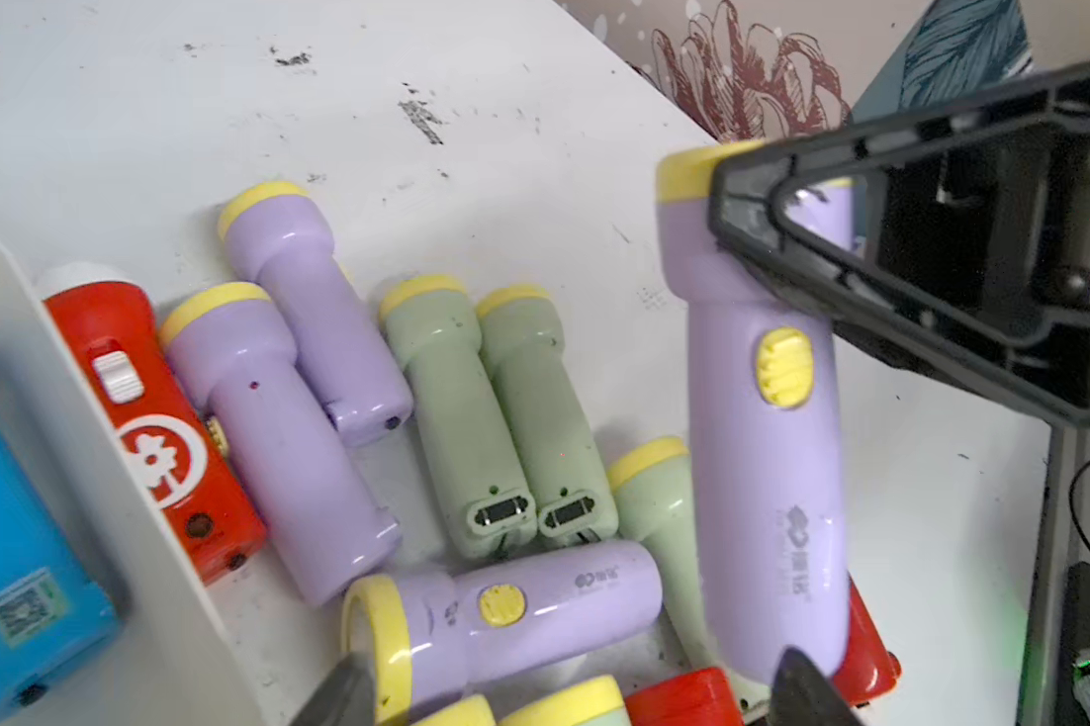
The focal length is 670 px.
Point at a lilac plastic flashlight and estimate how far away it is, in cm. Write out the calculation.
Location: (761, 358)
Edges: (689, 421), (838, 402)
Size in pixels = sqrt((838 - 689)^2 + (421 - 402)^2) = 150 px
True size: about 3.4 cm
Depth = focal length * true size / size in pixels = 670 * 3.4 / 150 = 15.2 cm
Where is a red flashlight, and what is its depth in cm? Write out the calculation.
Location: (94, 301)
Edges: (75, 263), (239, 567)
Size in pixels = sqrt((239 - 75)^2 + (567 - 263)^2) = 345 px
True size: about 11.9 cm
Depth = focal length * true size / size in pixels = 670 * 11.9 / 345 = 23.1 cm
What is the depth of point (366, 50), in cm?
49.9
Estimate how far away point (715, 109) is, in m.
0.718
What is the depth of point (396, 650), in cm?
20.6
